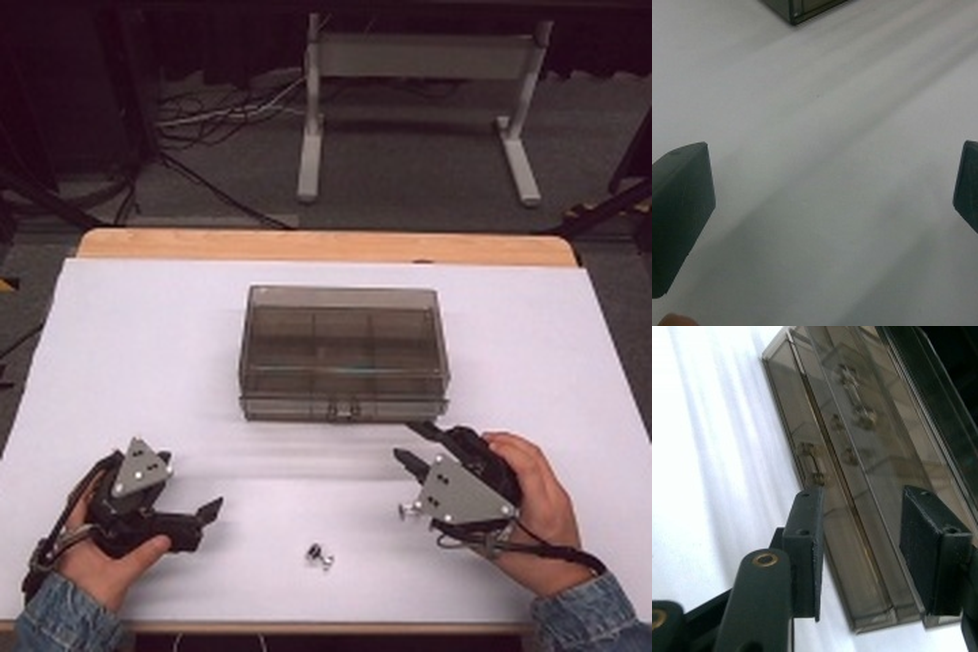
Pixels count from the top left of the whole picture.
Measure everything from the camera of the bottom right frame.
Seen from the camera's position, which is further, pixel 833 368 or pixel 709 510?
pixel 833 368

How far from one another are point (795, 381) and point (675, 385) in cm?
8.5

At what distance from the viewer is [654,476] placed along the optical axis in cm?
15.7

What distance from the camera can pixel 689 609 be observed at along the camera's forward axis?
0.461ft

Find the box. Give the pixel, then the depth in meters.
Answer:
[870,482], 0.181 meters

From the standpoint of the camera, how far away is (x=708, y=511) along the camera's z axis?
0.551 feet

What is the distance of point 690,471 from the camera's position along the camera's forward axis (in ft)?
0.563

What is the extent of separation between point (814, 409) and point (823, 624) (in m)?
0.147

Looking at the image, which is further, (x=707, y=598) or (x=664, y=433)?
(x=664, y=433)

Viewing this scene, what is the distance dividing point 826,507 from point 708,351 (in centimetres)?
14.5

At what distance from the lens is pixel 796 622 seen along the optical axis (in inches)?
6.81

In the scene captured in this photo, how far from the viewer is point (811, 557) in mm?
74

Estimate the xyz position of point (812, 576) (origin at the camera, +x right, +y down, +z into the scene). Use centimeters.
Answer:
(0.0, 2.2, 7.5)

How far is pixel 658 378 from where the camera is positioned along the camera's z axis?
0.605ft

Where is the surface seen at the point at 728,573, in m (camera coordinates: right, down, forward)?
(-0.045, 0.045, 0.160)

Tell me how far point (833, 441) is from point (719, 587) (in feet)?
0.374

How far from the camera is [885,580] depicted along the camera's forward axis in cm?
17.8

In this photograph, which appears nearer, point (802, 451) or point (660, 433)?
point (660, 433)
